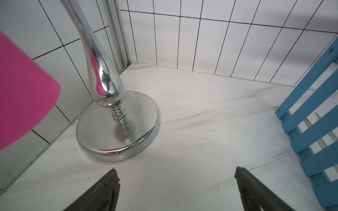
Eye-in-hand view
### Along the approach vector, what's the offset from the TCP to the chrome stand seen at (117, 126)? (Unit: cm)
The chrome stand seen at (117, 126): 10.9cm.

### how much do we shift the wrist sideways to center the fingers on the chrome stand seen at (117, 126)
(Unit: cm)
It comes to 10.1cm left.

